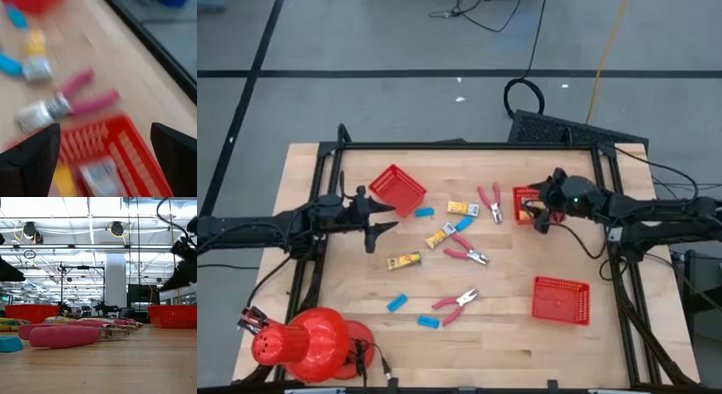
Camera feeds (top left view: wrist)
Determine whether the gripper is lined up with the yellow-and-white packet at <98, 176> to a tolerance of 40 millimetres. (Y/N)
N

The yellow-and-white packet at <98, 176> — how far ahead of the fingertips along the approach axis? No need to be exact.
33 millimetres

